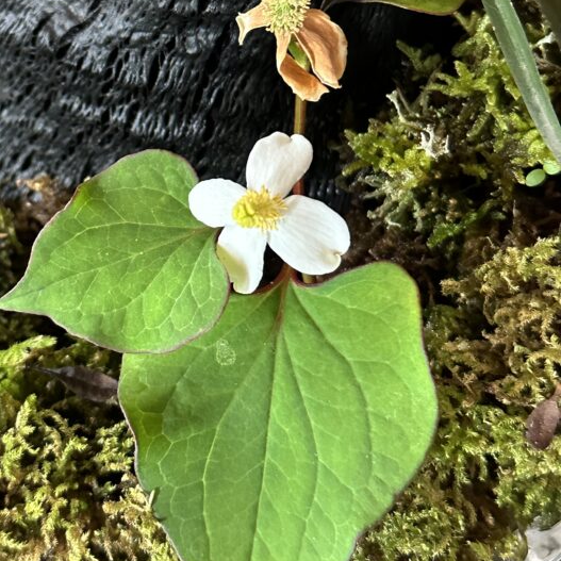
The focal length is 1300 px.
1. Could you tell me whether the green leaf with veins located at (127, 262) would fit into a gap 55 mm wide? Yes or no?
Yes.
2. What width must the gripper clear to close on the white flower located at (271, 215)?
24 mm.
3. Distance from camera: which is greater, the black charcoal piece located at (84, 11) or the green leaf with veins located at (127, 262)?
The black charcoal piece.
